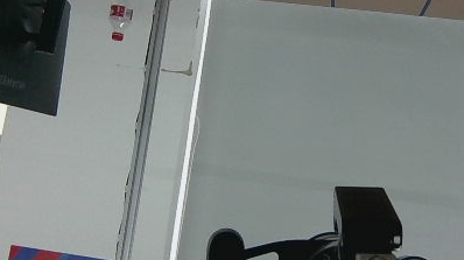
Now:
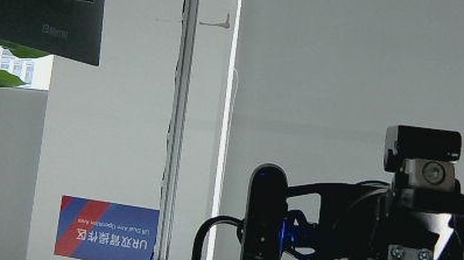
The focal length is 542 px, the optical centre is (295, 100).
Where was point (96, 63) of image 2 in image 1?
[53, 113]
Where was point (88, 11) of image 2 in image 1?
[47, 62]
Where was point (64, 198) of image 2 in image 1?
[13, 248]
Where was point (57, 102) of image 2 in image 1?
[10, 147]
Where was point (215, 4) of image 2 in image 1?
[178, 51]
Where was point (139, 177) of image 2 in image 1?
[93, 227]
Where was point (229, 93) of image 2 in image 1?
[189, 141]
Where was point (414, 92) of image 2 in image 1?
[374, 142]
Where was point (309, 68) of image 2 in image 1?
[271, 116]
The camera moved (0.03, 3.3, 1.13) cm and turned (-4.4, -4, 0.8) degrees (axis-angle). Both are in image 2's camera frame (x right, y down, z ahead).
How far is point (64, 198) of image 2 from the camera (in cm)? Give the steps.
Match in image 1: (13, 248)
Lens distortion: small
With the camera's turn undone = (13, 248) rotated by (4.4, 4, -0.8) degrees = (66, 204)
Disparity in y = 204 − 198 = 6 px, too small to triangulate
Depth by eye ≈ 263.3 cm
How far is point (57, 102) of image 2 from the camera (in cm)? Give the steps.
Match in image 1: (10, 147)
Lens distortion: small
With the camera's turn undone = (10, 147) rotated by (4.4, 4, -0.8) degrees = (58, 108)
Disparity in y = 108 − 102 = 6 px, too small to triangulate
Depth by eye ≈ 266.5 cm
